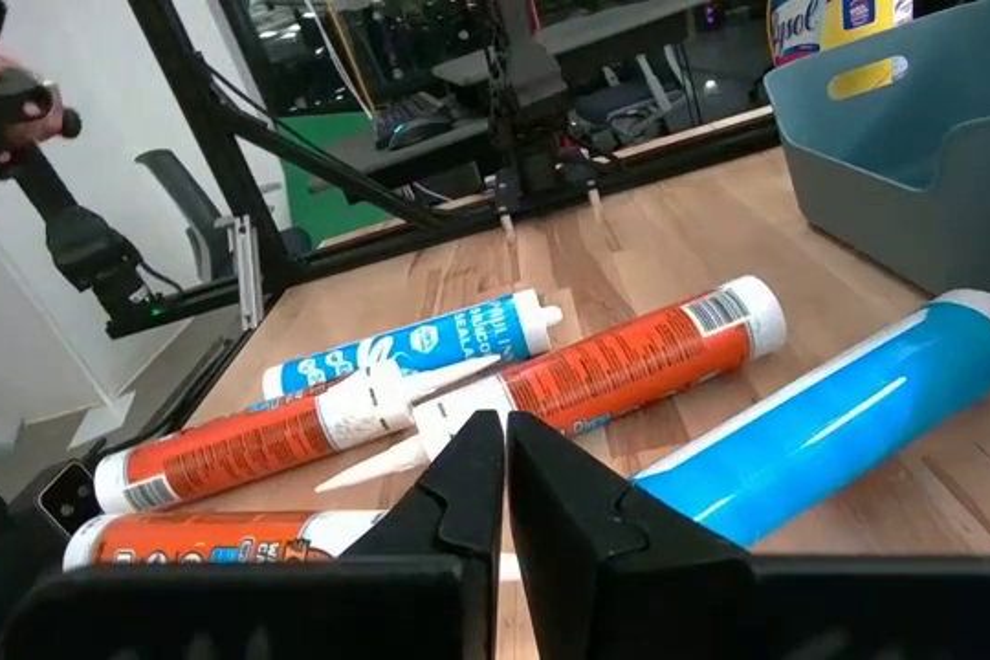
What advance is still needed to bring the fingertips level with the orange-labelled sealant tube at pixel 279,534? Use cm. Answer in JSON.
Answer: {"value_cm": 14.6}
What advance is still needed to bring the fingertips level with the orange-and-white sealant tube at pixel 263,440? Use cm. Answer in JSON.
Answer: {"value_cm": 26.0}
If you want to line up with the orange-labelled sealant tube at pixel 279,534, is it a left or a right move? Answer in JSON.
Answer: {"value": "left"}
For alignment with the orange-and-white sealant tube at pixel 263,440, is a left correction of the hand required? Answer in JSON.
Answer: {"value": true}
